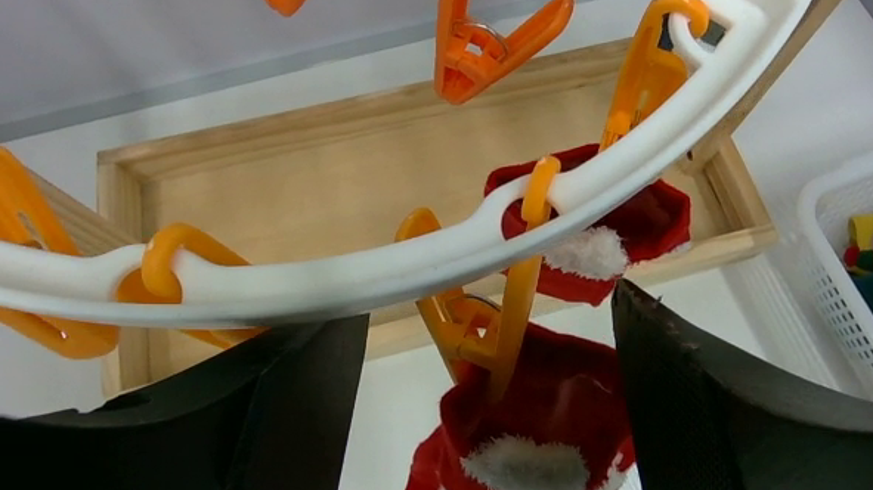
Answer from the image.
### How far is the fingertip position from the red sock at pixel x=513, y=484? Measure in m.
0.050 m

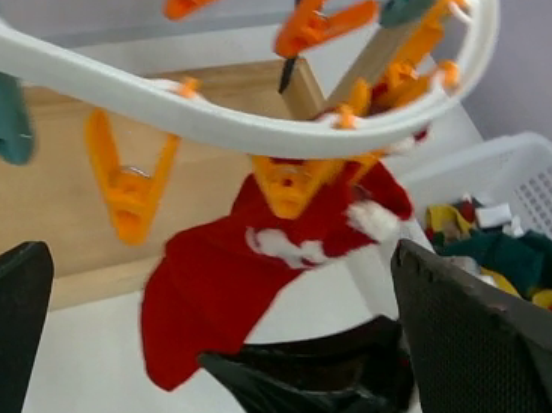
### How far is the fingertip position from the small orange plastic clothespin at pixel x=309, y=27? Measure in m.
0.170 m

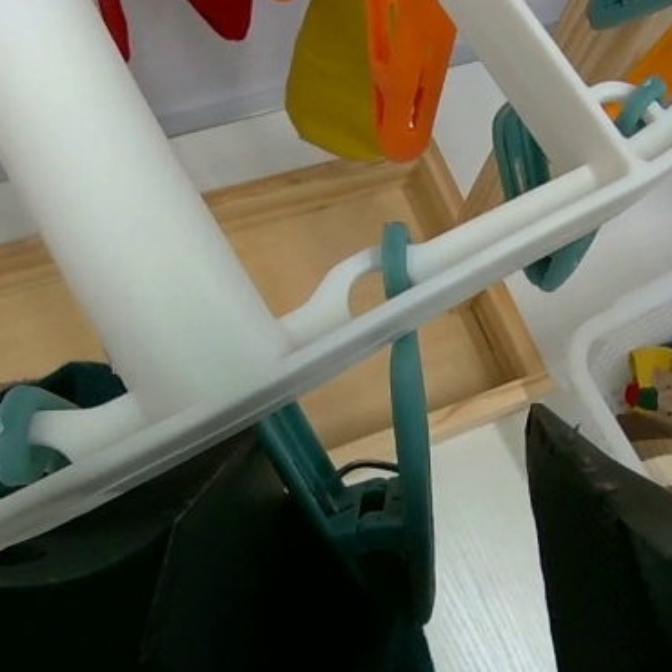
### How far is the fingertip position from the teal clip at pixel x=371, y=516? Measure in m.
0.025 m

